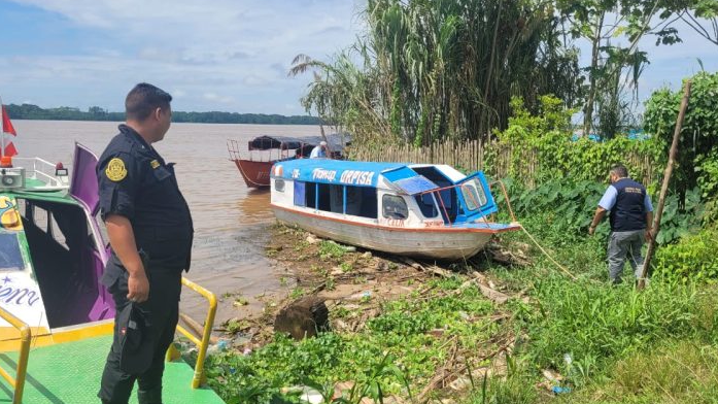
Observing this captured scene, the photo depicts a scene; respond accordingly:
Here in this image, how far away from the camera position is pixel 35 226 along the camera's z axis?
714 cm

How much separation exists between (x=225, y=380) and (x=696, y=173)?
27.0 feet

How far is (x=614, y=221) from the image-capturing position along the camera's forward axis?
25.7 feet

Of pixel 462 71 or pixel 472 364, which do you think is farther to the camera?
pixel 462 71

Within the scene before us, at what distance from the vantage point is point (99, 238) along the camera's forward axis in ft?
19.9

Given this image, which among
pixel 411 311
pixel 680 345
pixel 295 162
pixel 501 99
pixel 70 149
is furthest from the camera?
pixel 70 149

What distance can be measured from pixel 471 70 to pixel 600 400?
13.6 meters

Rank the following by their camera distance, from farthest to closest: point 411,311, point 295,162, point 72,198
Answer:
point 295,162, point 411,311, point 72,198

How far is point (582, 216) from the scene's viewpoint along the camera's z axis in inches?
421

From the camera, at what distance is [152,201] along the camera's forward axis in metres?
3.26

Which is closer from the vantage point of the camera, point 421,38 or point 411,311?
point 411,311

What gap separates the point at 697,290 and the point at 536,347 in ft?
8.28

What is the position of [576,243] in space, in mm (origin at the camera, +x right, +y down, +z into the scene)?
(3976, 763, 10466)

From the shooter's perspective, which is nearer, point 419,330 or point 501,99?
point 419,330

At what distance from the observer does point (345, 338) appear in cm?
696

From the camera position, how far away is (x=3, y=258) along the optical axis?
5.23 meters

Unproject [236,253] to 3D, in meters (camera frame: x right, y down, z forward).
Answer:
(-2.98, 1.24, 13.88)

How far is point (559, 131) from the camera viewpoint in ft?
46.4

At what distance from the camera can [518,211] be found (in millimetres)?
12569

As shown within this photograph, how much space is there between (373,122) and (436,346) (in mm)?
13087

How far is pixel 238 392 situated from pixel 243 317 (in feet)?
14.3

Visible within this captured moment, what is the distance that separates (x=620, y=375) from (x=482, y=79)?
44.4ft

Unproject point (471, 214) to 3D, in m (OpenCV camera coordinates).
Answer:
(2.16, 0.25, 10.97)
